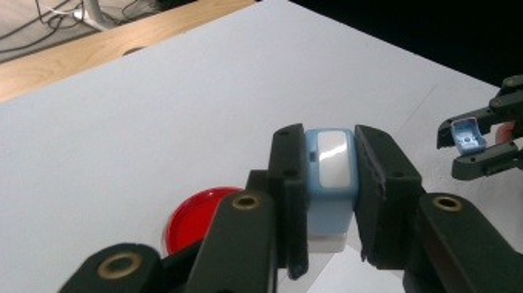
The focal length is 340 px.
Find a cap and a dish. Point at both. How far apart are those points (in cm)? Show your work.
Cap: pixel (466, 134), depth ≈ 23.0 cm
Dish: pixel (195, 221), depth ≈ 22.8 cm
Difference in the image plane ≈ 19.5 cm
Depth difference = 23.0 - 22.8 = 0.2 cm
Straight-line distance = √(difference in the image plane² + depth difference²) = √(19.5² + 0.2²) = 19.5 cm
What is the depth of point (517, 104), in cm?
23.8
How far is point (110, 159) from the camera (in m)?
0.268
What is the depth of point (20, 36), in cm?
133.9
